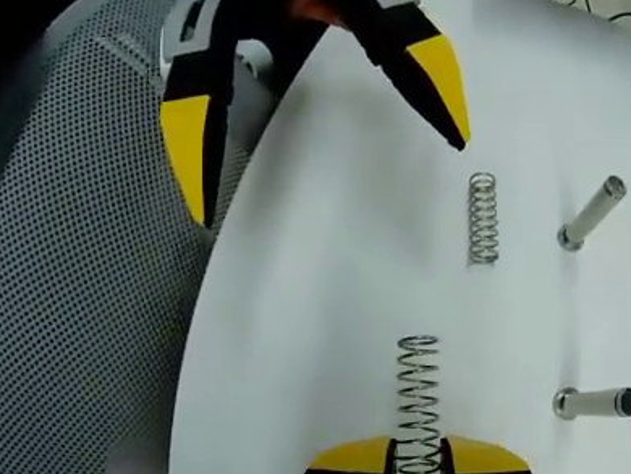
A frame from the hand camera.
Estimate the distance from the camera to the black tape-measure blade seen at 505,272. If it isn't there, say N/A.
N/A

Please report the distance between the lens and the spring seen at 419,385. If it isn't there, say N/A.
145 mm.

